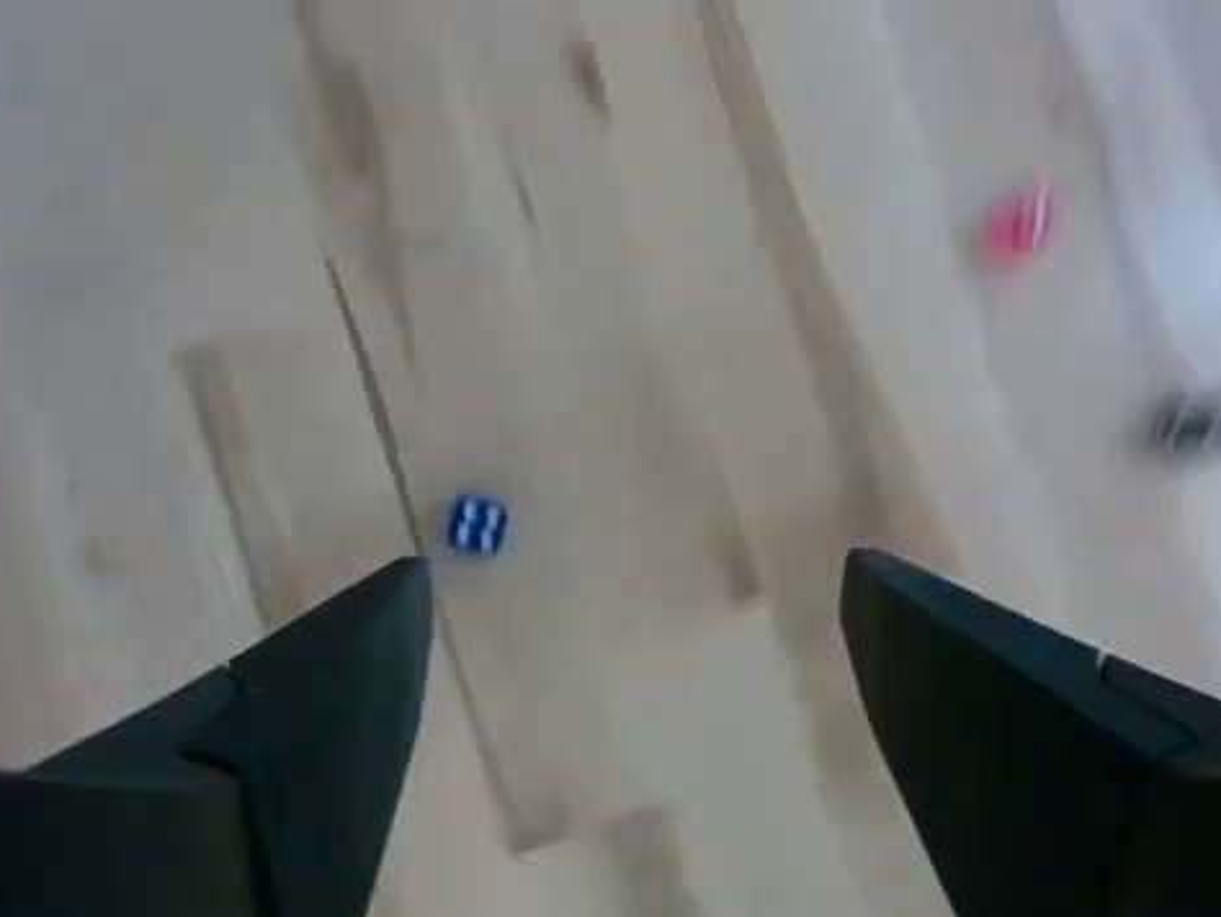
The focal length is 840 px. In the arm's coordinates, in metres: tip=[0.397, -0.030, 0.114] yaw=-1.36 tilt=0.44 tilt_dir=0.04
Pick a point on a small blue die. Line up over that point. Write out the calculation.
Small blue die: pixel (480, 516)
Spot straight below the gripper: (578, 563)
Error right in the picture: about -0.026 m
Error up in the picture: about 0.013 m
Picture right, in the arm's axes = (cos(yaw), sin(yaw)) = (cos(-1.36), sin(-1.36)) = (0.209, -0.978)
Picture up, in the arm's axes = (-sin(yaw), cos(yaw)) = (0.978, 0.209)
Move = error right * picture right + error up * picture up = -0.026 * (0.209, -0.978) + 0.013 * (0.978, 0.209) = (0.007, 0.028) m
New position = tip + move = (0.397, -0.030) + (0.007, 0.028) = (0.404, -0.002) m
Length of the move = sqrt(0.007^2 + 0.028^2) = 0.029 m
Lined up before moving (within 0.02 m)? 0.029 >= 0.02, so no
